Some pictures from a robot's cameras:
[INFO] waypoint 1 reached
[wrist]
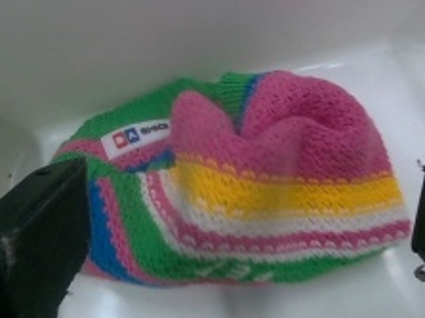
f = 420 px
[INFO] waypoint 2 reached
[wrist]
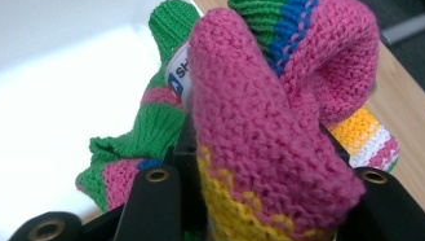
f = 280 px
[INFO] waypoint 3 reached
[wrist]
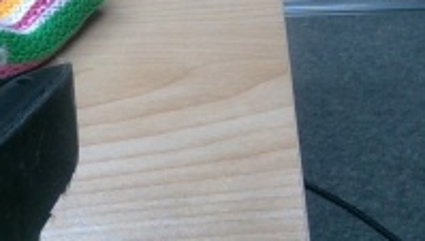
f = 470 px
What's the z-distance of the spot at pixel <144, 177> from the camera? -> It's roughly 166mm from the lens.
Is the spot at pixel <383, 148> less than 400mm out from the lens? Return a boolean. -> False
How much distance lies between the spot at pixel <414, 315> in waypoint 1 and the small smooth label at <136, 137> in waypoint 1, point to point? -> It's about 158mm.
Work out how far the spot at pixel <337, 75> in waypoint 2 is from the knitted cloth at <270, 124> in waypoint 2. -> The distance is about 40mm.
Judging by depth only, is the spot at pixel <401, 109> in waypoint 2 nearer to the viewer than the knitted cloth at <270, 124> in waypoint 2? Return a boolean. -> False
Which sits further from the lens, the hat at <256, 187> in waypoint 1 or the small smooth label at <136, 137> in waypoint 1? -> The small smooth label is farther.
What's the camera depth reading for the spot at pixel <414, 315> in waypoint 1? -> It's roughly 186mm from the lens.
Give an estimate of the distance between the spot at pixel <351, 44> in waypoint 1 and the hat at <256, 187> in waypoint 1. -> 135mm
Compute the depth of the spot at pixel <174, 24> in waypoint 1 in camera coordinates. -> It's roughly 199mm from the lens.
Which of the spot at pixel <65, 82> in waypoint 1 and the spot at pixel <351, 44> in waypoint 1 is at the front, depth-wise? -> The spot at pixel <65, 82> in waypoint 1 is the nearer one.
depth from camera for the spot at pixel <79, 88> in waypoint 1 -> 215mm from the camera.
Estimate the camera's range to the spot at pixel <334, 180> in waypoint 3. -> Somewhere near 837mm.
